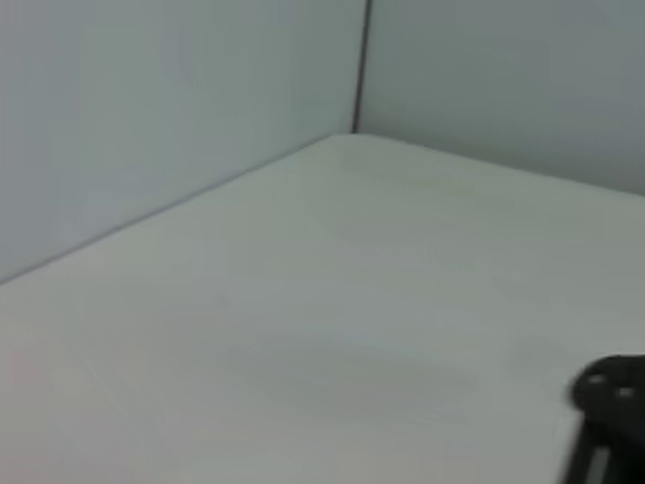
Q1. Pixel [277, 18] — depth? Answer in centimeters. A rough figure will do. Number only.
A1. 77

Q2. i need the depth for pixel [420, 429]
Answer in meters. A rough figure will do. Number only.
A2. 0.51

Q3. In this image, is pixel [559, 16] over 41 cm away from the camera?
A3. Yes.

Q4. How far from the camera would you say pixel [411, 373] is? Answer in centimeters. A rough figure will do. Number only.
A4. 55

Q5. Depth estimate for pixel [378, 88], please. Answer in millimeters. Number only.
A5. 898

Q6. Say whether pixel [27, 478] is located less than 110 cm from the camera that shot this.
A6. Yes.

